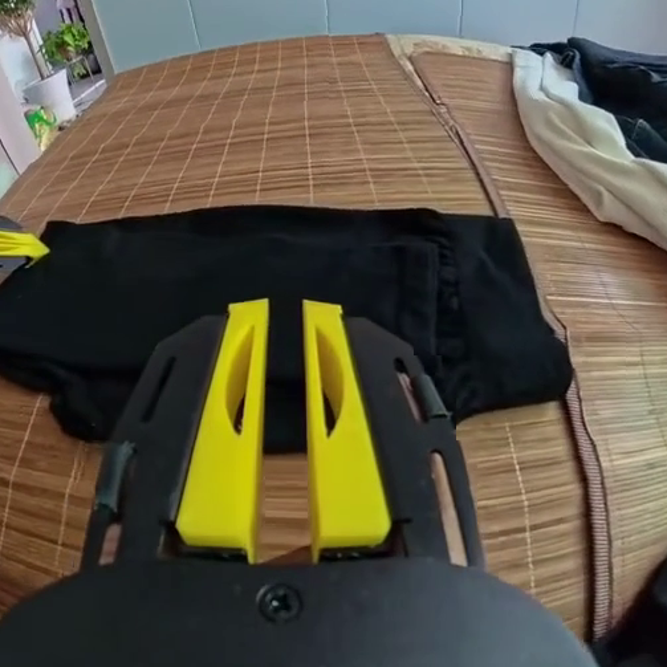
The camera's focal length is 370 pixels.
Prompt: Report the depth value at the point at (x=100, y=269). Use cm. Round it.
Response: 32

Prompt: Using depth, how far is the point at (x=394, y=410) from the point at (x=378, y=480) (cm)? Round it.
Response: 2

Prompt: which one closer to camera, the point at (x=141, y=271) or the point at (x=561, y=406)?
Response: point at (x=561, y=406)

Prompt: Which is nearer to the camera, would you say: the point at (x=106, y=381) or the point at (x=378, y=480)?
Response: point at (x=378, y=480)

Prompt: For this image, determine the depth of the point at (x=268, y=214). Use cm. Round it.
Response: 35

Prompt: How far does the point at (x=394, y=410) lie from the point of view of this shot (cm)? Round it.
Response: 8

